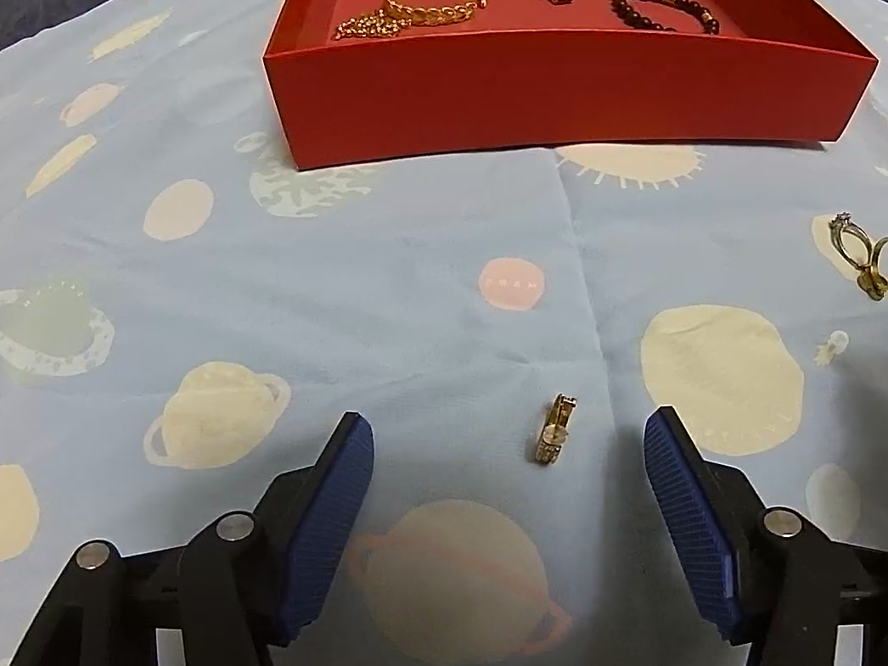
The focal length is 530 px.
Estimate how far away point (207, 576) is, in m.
0.060
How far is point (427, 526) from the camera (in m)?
0.114
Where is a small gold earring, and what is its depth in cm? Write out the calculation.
Location: (554, 439)
Edges: (542, 465), (567, 396)
Apparent span = sqrt((567 - 542)**2 + (465 - 396)**2) = 73 px
Actual span ~ 1.8 cm
Distance = focal length * actual span / apparent span = 530 * 1.8 / 73 = 13.1 cm
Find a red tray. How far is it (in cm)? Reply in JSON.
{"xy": [561, 103], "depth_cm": 17.6}
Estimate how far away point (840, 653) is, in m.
0.095
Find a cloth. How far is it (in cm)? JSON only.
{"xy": [340, 332], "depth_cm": 14.2}
